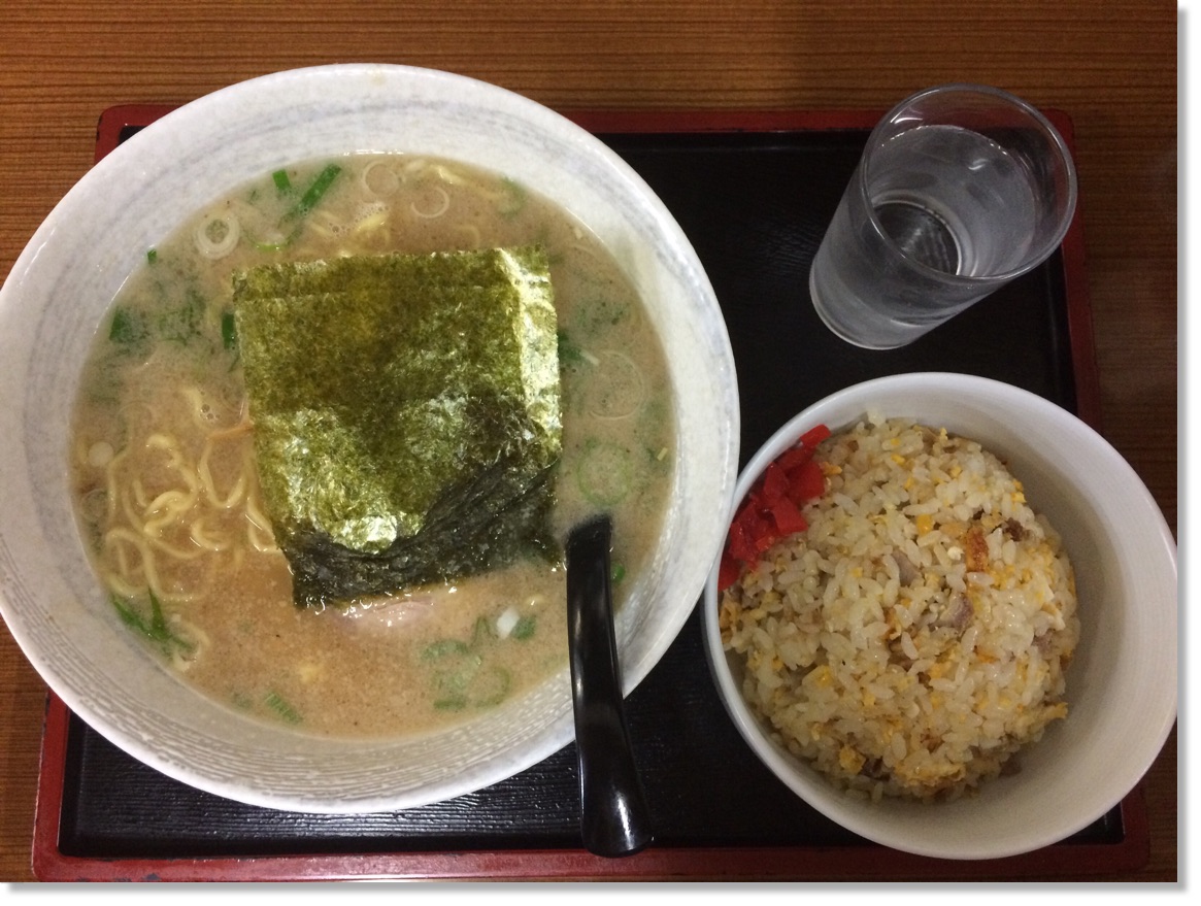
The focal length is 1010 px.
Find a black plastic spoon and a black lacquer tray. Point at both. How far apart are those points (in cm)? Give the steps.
Black plastic spoon: at (601, 702), depth ≈ 26.5 cm
Black lacquer tray: at (672, 711), depth ≈ 33.6 cm
Gap across the image ≈ 3.2 cm
Depth gap = 33.6 - 26.5 = 7.1 cm
Distance = √(gap across the image² + depth gap²) = √(3.2² + 7.1²) = 7.8 cm
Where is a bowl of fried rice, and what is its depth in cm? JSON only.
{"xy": [945, 614], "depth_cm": 32.2}
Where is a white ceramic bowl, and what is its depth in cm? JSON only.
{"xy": [1107, 626], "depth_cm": 33.4}
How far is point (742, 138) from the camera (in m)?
0.37
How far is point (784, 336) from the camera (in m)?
0.36
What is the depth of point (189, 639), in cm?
31.1
